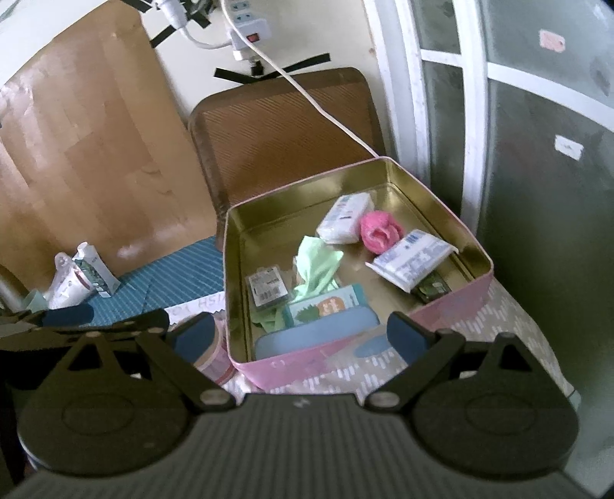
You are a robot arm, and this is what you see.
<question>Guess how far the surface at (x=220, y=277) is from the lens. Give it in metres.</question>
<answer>The camera is 0.479 metres from the surface at (x=220, y=277).</answer>
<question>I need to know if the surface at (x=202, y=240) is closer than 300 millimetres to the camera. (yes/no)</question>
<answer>No.</answer>
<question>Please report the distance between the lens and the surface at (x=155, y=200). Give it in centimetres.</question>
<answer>55.0 centimetres, roughly.</answer>
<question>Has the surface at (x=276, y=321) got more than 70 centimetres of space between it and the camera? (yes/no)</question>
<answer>No.</answer>
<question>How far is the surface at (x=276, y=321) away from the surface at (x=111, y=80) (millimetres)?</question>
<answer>Just about 524 millimetres.</answer>
